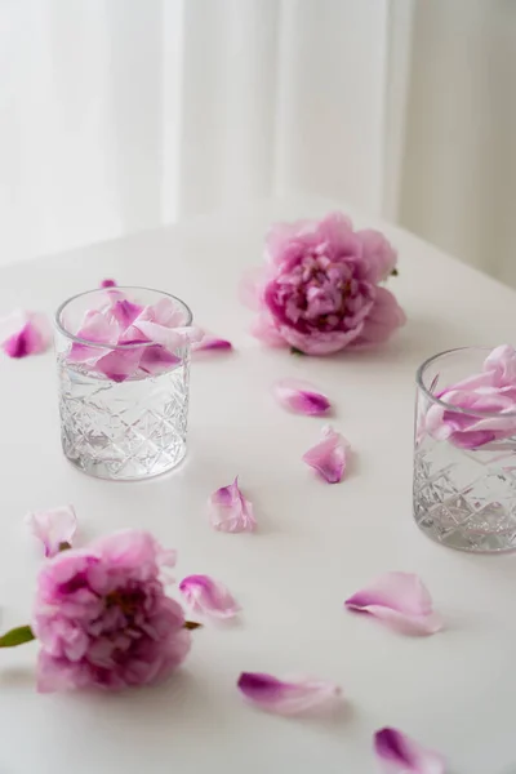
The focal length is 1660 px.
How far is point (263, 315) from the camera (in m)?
1.218
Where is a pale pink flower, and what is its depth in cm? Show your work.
Pixel: (107, 615)
Endpoints: (67, 689), (150, 534)
Apparent size = sqrt((150 - 67)**2 + (689 - 534)**2) = 176 px
Physical size ~ 9.1 cm
Distance = focal length * physical size / apparent size = 1660 * 9.1 / 176 = 85.8 cm
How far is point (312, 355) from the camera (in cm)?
122.8
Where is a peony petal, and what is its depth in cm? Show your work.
Pixel: (287, 693)
Endpoints: (239, 688), (338, 698)
Apparent size = sqrt((338 - 239)**2 + (698 - 688)**2) = 100 px
Physical size ~ 5.2 cm
Distance = focal length * physical size / apparent size = 1660 * 5.2 / 100 = 86.3 cm
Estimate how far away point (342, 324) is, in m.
1.212
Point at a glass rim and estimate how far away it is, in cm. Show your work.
Pixel: (114, 346)
Endpoints: (54, 324), (190, 308)
Apparent size = sqrt((190 - 54)**2 + (324 - 308)**2) = 137 px
Physical size ~ 8.4 cm
Distance = focal length * physical size / apparent size = 1660 * 8.4 / 137 = 101.8 cm
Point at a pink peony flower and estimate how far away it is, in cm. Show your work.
Pixel: (324, 288)
Endpoints: (243, 294), (388, 275)
Apparent size = sqrt((388 - 243)**2 + (294 - 275)**2) = 146 px
Physical size ~ 10.7 cm
Distance = focal length * physical size / apparent size = 1660 * 10.7 / 146 = 121.7 cm
